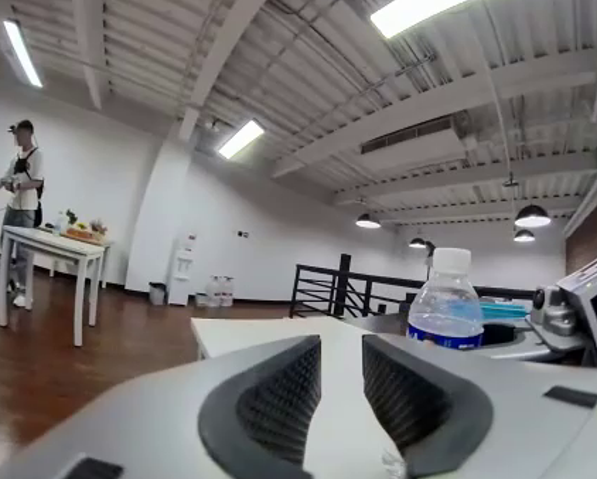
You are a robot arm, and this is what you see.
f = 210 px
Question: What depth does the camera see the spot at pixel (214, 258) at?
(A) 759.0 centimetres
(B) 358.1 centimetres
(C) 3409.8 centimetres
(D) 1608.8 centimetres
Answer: (B)

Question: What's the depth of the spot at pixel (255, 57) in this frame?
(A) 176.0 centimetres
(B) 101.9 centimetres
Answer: (A)

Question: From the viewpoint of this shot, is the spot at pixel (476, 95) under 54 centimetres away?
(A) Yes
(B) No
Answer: (B)

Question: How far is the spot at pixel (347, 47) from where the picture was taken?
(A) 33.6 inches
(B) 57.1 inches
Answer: (B)

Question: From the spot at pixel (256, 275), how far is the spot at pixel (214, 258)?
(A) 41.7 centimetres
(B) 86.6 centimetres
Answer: (B)

